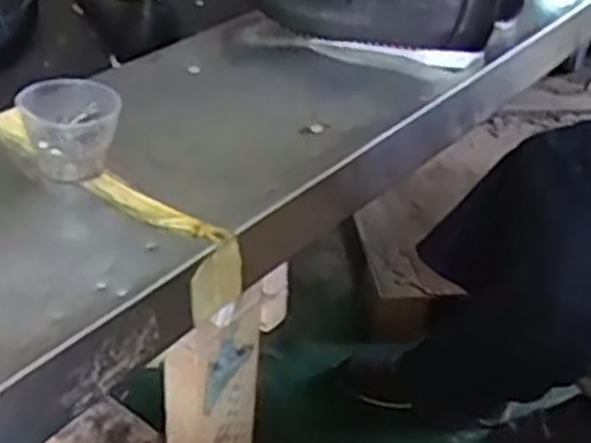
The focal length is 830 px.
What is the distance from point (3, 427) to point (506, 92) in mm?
741

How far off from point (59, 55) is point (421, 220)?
93.6 cm

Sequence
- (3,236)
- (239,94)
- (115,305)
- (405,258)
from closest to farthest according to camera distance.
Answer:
(115,305), (3,236), (239,94), (405,258)

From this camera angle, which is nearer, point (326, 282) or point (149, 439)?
point (149, 439)

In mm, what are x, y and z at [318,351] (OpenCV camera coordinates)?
(38, 214, 1367)

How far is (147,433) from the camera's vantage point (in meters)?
1.134

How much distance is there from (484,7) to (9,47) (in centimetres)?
43.4

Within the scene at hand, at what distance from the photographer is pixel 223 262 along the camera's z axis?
1.734 feet

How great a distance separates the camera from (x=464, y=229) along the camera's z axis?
912 mm

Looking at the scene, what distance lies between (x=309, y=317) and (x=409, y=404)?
1.150ft

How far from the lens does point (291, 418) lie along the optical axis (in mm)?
1245

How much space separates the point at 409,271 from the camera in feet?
4.628

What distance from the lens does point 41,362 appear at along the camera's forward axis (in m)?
0.435

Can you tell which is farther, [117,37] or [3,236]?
[117,37]

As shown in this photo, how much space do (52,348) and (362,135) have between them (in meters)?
0.313

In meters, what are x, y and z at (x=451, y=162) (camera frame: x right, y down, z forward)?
(0.321, -0.121, 1.701)

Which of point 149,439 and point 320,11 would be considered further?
point 149,439

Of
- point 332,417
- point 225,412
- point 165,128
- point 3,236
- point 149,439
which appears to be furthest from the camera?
point 332,417

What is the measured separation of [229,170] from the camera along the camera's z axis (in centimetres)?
59.7

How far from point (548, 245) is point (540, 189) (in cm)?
8.3

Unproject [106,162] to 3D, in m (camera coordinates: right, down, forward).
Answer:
(-0.131, -0.041, 0.580)

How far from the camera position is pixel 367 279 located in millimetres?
1415

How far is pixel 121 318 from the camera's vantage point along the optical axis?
47.3 centimetres
